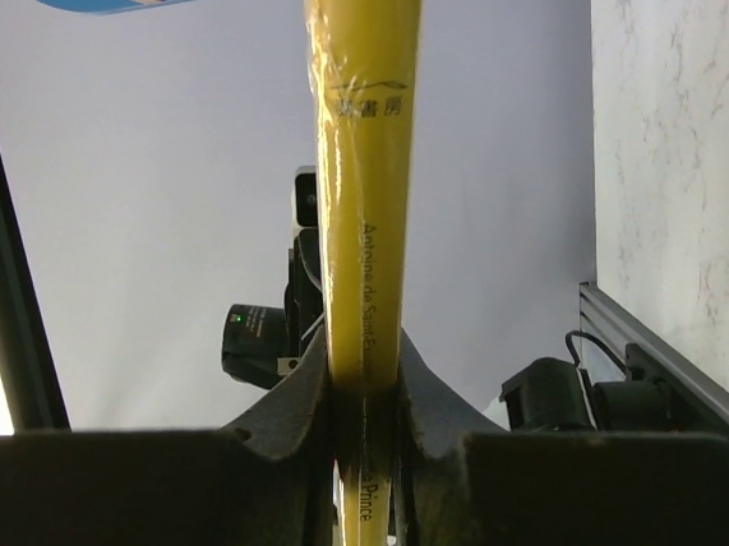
Going by depth from the camera, is pixel (x=313, y=36) the nearer one relative to pixel (x=557, y=244)? (Y/N) Answer: Y
I'd like to know the distance between pixel (x=133, y=419) and pixel (x=10, y=397). Answer: 1608 mm
Quick one: depth of pixel (x=290, y=235)? Answer: 797 mm
From this vantage point, how far off is pixel (x=10, y=397)? Answer: 2096 mm
Kindly provide the distance between pixel (x=220, y=206) and pixel (x=290, y=235). Answer: 122 mm
what depth is pixel (x=212, y=258) at Answer: 820 mm
In this picture, how far from the camera is pixel (x=133, y=419)? Answer: 913 mm
How far does pixel (x=220, y=206) lie from the point of view of this shot? Answer: 797 mm
